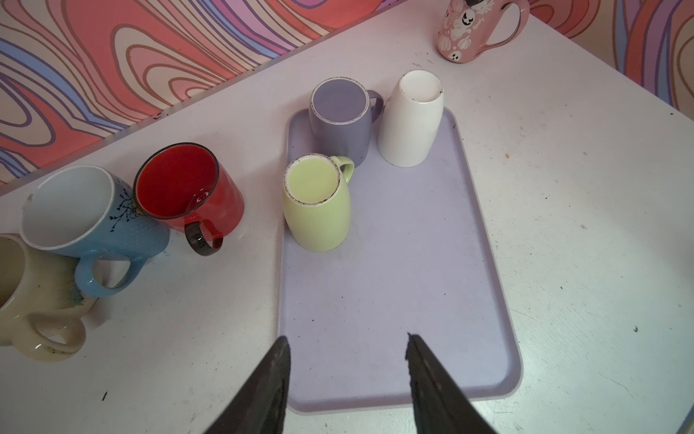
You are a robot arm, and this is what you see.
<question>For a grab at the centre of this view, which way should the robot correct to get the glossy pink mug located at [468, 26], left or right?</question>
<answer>right</answer>
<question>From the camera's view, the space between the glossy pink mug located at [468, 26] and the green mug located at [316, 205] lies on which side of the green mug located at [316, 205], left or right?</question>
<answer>right</answer>
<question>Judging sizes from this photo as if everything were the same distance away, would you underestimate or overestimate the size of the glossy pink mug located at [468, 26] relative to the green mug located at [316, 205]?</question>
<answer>underestimate</answer>
